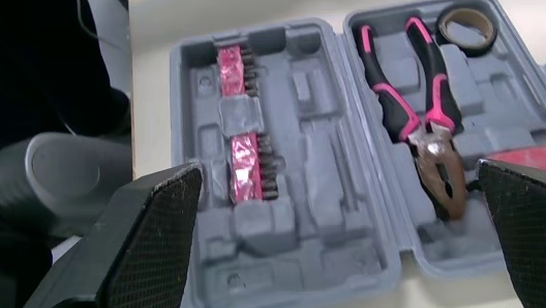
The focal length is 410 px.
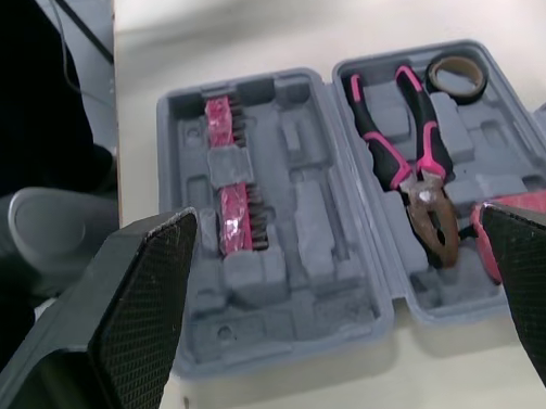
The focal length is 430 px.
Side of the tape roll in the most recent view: right.
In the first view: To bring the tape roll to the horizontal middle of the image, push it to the left.
